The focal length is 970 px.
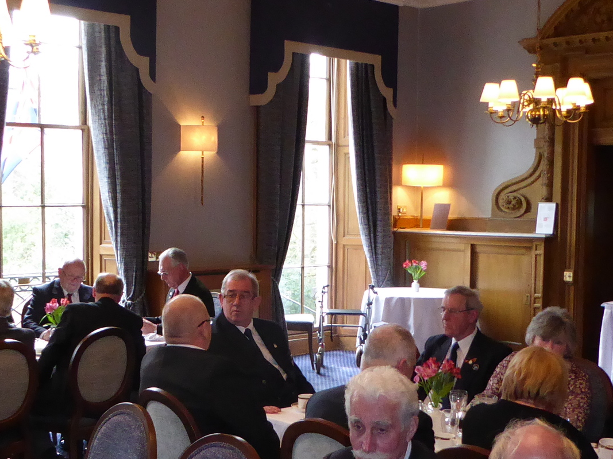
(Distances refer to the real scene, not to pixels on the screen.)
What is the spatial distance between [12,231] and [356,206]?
4175mm

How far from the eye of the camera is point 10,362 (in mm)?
5110

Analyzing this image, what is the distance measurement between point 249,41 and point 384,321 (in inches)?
122

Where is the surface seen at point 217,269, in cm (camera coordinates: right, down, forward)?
(-87, 39, 937)

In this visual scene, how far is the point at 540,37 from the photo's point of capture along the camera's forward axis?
1019 cm

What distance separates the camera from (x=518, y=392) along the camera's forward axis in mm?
3348

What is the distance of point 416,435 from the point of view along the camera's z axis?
339 centimetres

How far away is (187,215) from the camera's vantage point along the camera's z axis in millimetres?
9181

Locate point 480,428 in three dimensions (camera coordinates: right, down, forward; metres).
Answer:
(0.59, 0.69, 3.37)

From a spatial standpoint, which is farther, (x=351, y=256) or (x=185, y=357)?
(x=351, y=256)

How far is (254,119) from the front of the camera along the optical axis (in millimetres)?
9738

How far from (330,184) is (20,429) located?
625 centimetres

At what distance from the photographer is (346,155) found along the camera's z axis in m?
11.2

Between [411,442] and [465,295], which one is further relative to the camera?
[465,295]

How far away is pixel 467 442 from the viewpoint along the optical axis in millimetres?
3409

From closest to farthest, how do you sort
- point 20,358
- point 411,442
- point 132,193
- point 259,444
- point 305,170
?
point 411,442, point 259,444, point 20,358, point 132,193, point 305,170

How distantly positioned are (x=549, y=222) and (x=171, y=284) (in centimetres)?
429

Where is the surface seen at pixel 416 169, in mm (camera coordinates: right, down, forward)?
(1235, -672, 11178)

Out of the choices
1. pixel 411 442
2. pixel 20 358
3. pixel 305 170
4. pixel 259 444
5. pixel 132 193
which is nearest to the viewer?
pixel 411 442

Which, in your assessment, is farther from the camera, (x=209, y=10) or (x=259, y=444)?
(x=209, y=10)

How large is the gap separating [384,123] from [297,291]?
6.98 ft

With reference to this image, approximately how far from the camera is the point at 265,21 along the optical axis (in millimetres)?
9683

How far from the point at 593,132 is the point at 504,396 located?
711 centimetres
